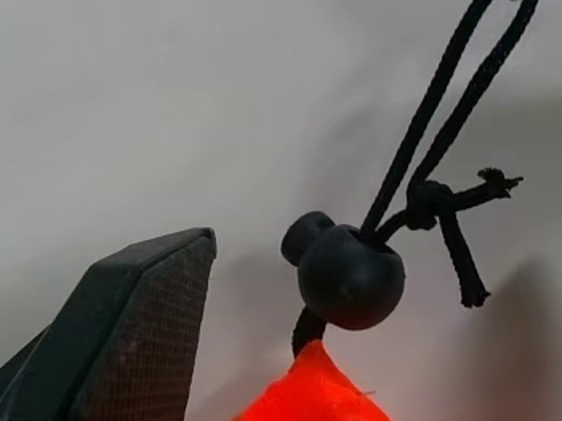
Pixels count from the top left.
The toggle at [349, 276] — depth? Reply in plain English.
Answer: It's about 9.6 cm away.
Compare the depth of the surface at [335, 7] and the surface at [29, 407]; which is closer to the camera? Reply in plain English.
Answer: The surface at [29, 407], it seems.
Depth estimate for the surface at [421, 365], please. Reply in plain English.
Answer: 11.8 cm.
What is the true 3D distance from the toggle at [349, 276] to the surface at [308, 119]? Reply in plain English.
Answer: Close to 6.4 cm.
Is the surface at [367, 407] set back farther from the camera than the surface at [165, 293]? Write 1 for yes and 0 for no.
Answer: 1
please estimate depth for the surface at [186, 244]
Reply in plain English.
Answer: The camera is 9.4 cm from the surface at [186, 244].
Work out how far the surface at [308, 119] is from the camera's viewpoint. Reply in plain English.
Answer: It's 15.1 cm away.
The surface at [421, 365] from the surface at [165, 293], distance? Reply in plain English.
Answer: Straight line: 5.7 cm.
